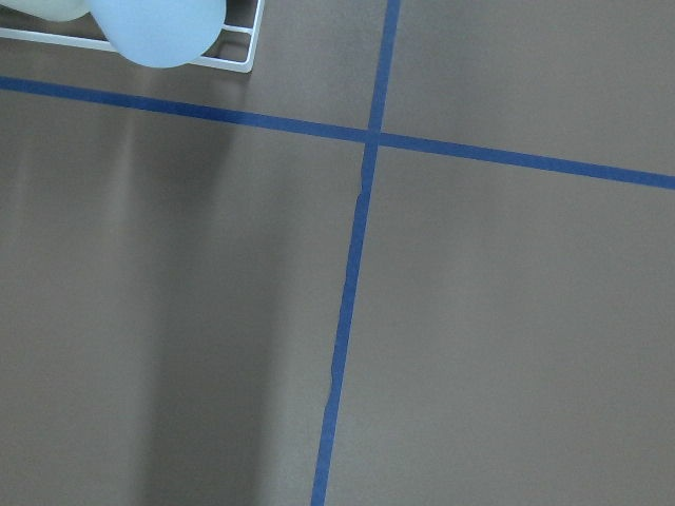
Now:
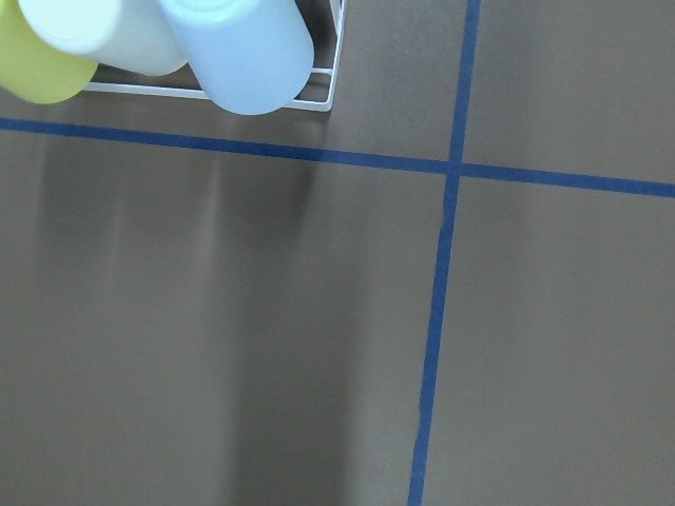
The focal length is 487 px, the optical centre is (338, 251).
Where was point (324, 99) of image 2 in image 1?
[243, 59]
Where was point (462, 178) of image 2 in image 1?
[380, 147]
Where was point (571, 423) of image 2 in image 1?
[473, 386]
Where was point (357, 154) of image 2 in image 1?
[276, 118]
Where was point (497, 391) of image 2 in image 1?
[406, 356]
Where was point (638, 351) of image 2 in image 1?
[537, 319]
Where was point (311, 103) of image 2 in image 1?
[230, 63]
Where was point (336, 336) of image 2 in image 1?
[251, 302]
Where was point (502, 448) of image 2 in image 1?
[409, 410]
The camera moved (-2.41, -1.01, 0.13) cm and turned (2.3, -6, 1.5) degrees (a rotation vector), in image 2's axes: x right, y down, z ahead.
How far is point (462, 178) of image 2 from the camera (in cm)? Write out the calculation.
In image 1: (380, 147)
Lens distortion: small
Without the rotation = (380, 147) rotated by (-2.3, 6, -1.5) degrees = (429, 164)
Parallax in x = 429 - 462 = -33 px
Pixels from centre = 429 - 338 = 91 px
Depth = (focal length · move right - pixels from centre · move ahead) / parallax = (487 · (-2.41) - 91 · 0.13) / (-33) = (-1173.67 - 11.83) / (-33) = -1185.5 / (-33) = 35.9 cm
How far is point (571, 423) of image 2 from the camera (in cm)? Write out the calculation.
In image 1: (473, 386)
Lens distortion: small
Without the rotation = (473, 386) rotated by (-2.3, 6, -1.5) degrees = (536, 408)
Parallax in x = 536 - 571 = -35 px
Pixels from centre = 536 - 338 = 198 px
Depth = (focal length · move right - pixels from centre · move ahead) / parallax = (487 · (-2.41) - 198 · 0.13) / (-35) = (-1173.67 - 25.74) / (-35) = -1199.41 / (-35) = 34.3 cm
